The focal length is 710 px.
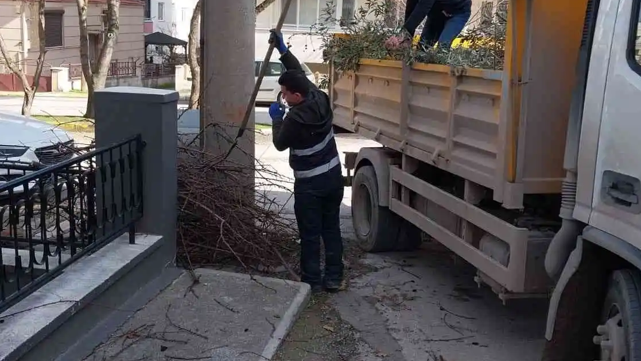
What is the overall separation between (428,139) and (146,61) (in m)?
33.5

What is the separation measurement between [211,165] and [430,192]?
6.18 feet

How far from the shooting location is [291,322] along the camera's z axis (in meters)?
4.79

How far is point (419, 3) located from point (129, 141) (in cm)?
316

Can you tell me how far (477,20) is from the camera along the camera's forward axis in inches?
249

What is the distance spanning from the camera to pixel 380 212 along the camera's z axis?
21.9 ft

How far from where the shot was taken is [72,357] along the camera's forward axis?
396cm

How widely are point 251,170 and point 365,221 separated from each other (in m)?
1.38

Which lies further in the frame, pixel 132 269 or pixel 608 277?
pixel 132 269

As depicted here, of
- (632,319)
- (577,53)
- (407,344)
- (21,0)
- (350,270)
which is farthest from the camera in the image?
(21,0)

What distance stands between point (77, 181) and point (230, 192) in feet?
5.63

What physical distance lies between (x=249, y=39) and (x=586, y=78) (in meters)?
3.57

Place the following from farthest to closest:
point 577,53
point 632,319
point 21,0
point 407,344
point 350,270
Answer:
point 21,0, point 350,270, point 407,344, point 577,53, point 632,319

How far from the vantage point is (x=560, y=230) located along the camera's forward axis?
3.82m

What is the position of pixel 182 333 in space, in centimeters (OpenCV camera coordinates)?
(-86, 95, 445)

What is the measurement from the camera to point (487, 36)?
18.5 ft

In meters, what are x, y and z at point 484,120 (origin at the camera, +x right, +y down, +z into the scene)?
(1.02, -0.37, 4.46)

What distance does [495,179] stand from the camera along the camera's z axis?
4.31 metres

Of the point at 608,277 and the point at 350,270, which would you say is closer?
the point at 608,277

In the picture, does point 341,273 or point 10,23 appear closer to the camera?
point 341,273

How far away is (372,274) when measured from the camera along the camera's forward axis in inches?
251

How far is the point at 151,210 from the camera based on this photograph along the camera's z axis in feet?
16.9

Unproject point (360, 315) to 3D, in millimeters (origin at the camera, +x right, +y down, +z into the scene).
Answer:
(294, 1007, 5364)
